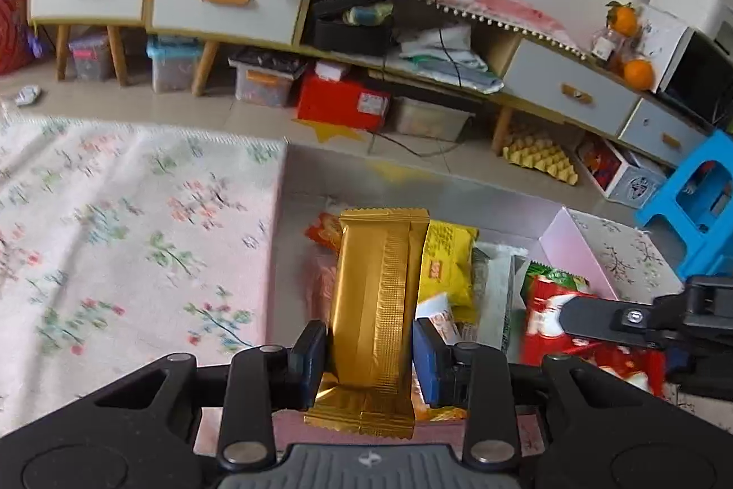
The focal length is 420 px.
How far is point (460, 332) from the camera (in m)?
0.23
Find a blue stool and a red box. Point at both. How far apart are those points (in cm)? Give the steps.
Blue stool: pixel (716, 231), depth ≈ 96.3 cm
Red box: pixel (344, 102), depth ≈ 103.6 cm
Gap across the image ≈ 118.7 cm
Depth gap = 103.6 - 96.3 = 7.3 cm
Straight-line distance = √(gap across the image² + depth gap²) = √(118.7² + 7.3²) = 118.9 cm
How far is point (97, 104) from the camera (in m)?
0.88
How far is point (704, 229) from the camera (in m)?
1.23
